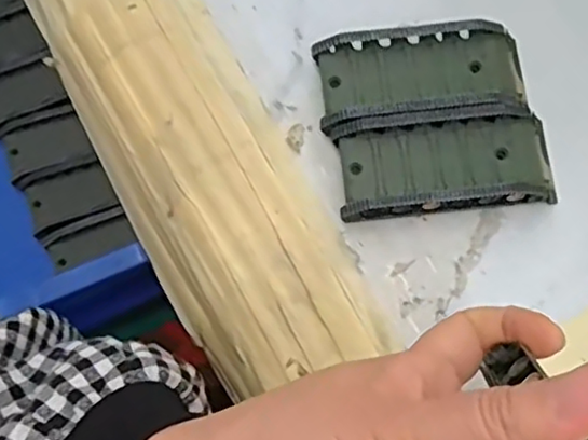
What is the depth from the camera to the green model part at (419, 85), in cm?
31.8
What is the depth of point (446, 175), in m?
0.30
